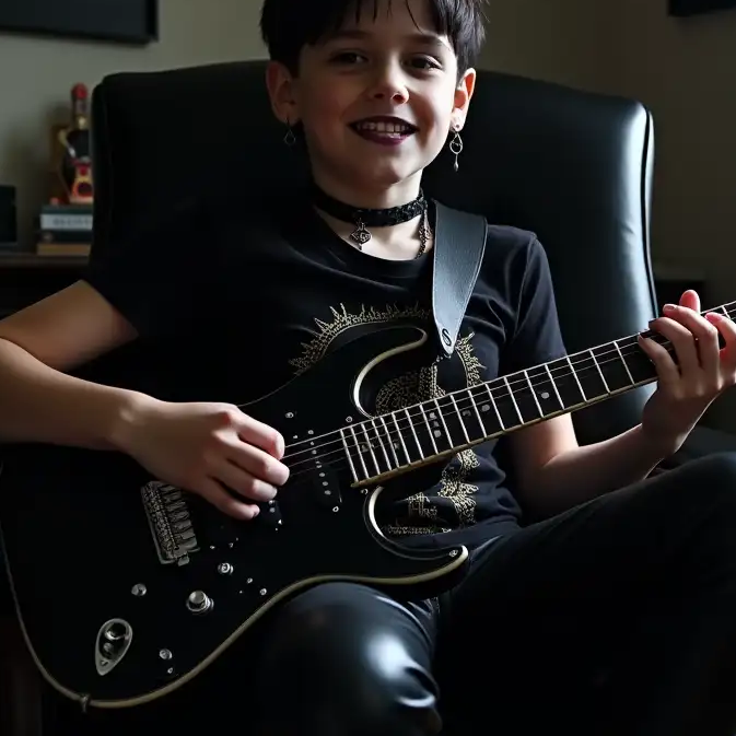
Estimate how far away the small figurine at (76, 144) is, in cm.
185.4
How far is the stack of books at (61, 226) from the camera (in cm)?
178.1
